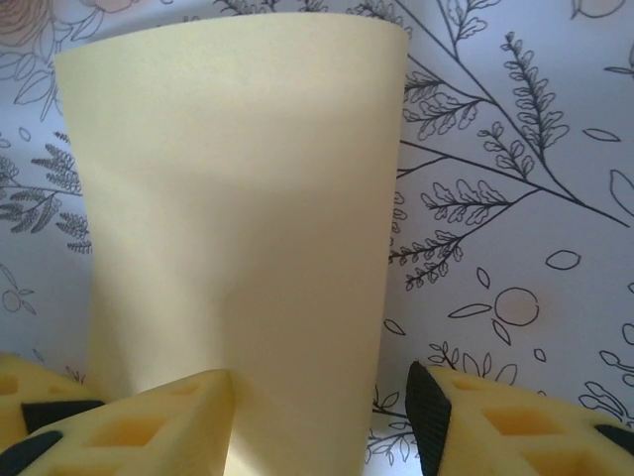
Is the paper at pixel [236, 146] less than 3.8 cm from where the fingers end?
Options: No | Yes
No
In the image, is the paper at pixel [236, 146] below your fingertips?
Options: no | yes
no
